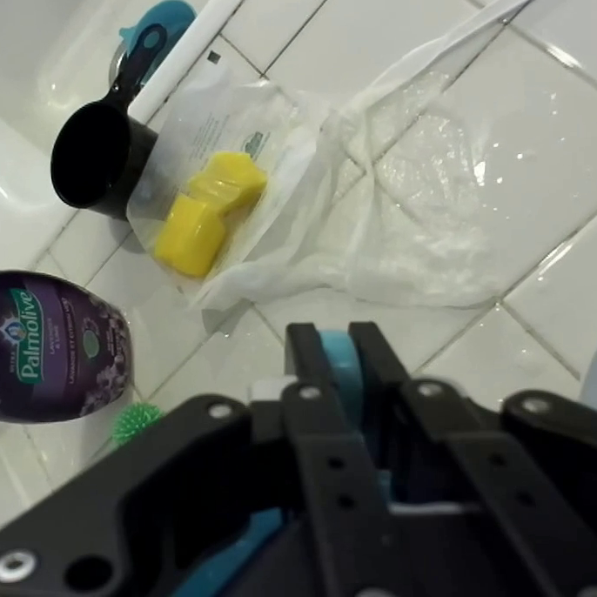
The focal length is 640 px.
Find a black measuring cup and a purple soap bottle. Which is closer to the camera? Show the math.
Black measuring cup: pixel (104, 143), depth: about 46.4 cm
Purple soap bottle: pixel (0, 341), depth: about 37.9 cm
Compare the depths: 37.9 < 46.4
Closer: purple soap bottle
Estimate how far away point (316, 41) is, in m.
0.431
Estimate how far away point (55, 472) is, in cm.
50.7
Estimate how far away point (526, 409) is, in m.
0.119
